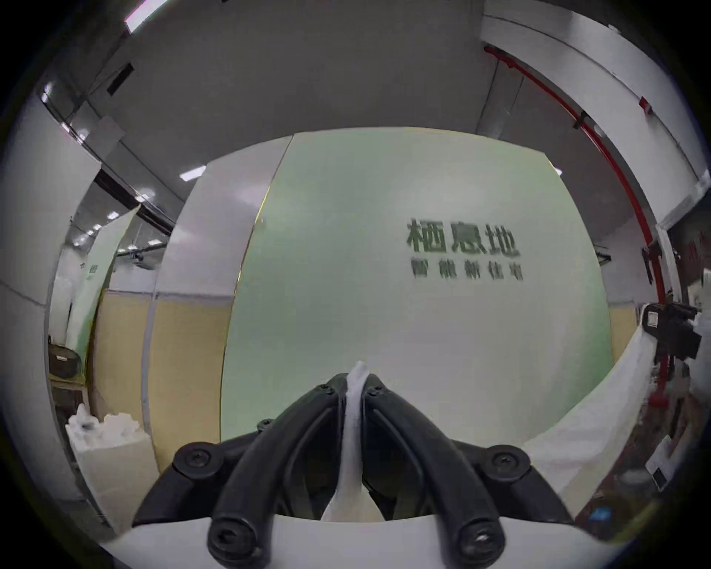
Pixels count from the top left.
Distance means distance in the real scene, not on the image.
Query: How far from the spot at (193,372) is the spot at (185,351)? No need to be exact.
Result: 0.07 meters
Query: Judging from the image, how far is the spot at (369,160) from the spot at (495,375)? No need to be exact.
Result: 0.68 meters
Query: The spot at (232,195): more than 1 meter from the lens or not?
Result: no
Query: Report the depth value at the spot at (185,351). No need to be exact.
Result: 0.44 meters
